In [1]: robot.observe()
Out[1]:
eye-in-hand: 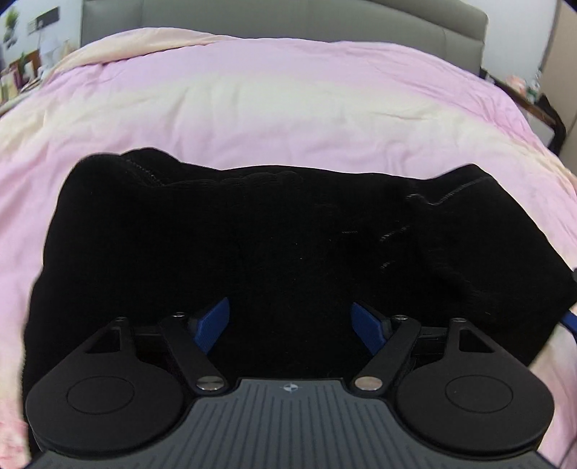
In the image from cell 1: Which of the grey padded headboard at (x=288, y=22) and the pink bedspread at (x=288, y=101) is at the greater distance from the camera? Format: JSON {"result": "grey padded headboard"}
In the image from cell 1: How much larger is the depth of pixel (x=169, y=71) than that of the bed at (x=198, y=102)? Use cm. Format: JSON {"result_cm": 9.4}
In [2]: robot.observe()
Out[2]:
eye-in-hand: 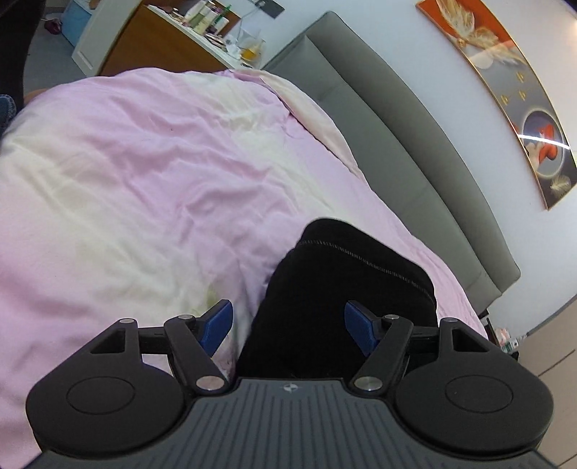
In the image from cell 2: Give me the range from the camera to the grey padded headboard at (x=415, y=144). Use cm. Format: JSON {"result_cm": 115.8}
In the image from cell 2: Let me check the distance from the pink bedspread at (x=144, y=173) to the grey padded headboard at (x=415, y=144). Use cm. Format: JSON {"result_cm": 125.2}
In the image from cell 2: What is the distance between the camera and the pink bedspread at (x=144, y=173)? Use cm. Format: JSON {"result_cm": 26.4}
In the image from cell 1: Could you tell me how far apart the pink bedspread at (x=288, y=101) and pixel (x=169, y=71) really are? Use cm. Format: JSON {"result_cm": 27.9}
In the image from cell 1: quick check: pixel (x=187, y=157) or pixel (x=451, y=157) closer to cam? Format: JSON {"result": "pixel (x=187, y=157)"}
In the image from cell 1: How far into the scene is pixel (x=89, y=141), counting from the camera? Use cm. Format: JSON {"result_cm": 26.3}
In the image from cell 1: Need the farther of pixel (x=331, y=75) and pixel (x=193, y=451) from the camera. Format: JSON {"result": "pixel (x=331, y=75)"}
